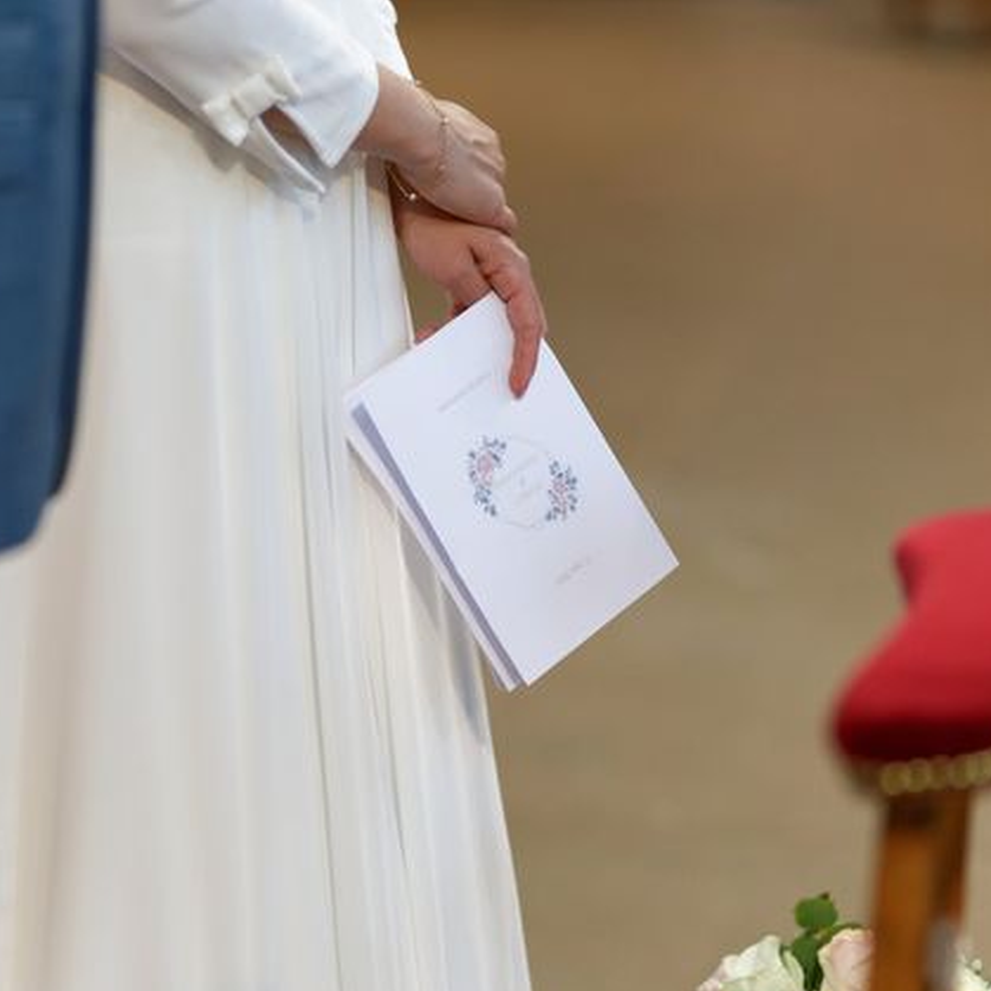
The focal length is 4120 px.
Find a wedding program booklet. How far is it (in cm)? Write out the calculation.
Pixel: (509, 490)
Edges: (419, 348), (594, 632)
Apparent size = √((594 - 419)² + (632 - 348)²) = 334 px
Real size ≈ 19.6 cm
Depth = focal length × real size / apparent size = 4120 × 19.6 / 334 = 241.8 cm
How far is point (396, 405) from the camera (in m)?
2.370
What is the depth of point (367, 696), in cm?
240.4
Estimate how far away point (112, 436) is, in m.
2.305
